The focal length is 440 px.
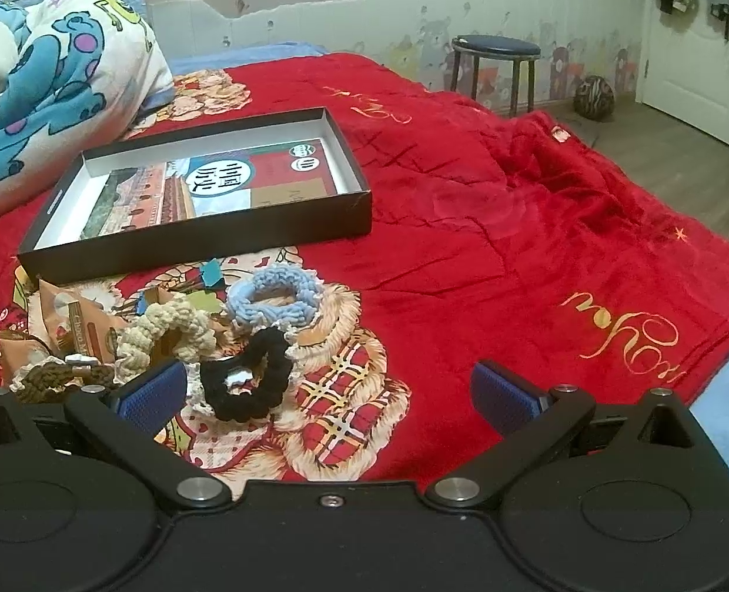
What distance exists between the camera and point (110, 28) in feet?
1.479

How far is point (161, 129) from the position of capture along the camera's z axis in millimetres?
561

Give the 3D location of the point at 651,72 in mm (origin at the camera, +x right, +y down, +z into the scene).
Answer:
(1876, -1356, 2084)

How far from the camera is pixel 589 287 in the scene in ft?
0.937

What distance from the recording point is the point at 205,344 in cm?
24.8

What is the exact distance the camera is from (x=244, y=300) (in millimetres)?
288

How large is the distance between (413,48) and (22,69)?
1363 mm

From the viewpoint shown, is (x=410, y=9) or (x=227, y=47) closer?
(x=227, y=47)

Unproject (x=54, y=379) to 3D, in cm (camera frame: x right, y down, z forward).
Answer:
(-18.0, 5.4, 20.8)

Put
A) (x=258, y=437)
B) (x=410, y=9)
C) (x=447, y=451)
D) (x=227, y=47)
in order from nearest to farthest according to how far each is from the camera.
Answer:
(x=447, y=451) < (x=258, y=437) < (x=227, y=47) < (x=410, y=9)

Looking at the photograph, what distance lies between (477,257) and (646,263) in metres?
0.147

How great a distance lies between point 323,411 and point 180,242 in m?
0.186

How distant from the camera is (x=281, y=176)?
1.406 ft

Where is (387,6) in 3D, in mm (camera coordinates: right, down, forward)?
(96, -989, 1270)

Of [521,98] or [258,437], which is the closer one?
[258,437]

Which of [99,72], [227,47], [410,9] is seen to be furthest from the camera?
[410,9]

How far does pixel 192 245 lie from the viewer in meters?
0.329

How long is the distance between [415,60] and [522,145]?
1.235 metres

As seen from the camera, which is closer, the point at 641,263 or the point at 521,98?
the point at 641,263

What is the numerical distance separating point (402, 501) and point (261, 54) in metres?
1.090

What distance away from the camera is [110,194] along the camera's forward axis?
16.37 inches

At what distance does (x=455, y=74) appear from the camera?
1274 mm

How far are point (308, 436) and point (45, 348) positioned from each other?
204mm
